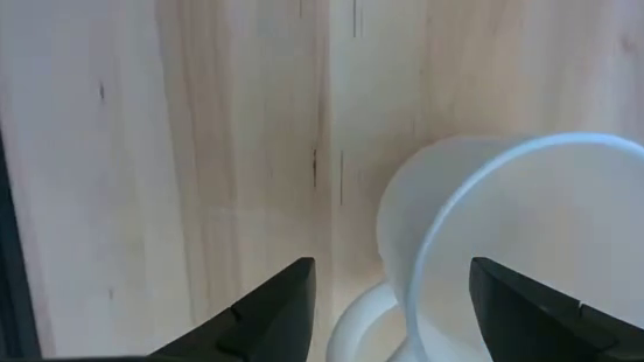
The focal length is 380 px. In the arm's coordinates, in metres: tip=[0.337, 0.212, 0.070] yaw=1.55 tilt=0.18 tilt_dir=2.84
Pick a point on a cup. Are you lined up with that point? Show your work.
Cup: pixel (567, 204)
Spot straight below the gripper: (386, 227)
Gap right in the image ~ 0.074 m
Gap up in the image ~ 0.011 m
Image right, in the arm's axes = (cos(yaw), sin(yaw)) = (cos(1.55), sin(1.55)) = (0.021, 1.000)
Image up, in the arm's axes = (-sin(yaw), cos(yaw)) = (-1.000, 0.021)
Move = gap right * image right + gap up * image up = 0.074 * (0.021, 1.000) + 0.011 * (-1.000, 0.021) = (-0.009, 0.074) m
Target = tip + move = (0.337, 0.212) + (-0.009, 0.074) = (0.328, 0.286) m
Length of the move = sqrt((-0.009)**2 + 0.074**2) = 0.075 m
Lined up (within 0.02 m)? 0.075 >= 0.02, so no
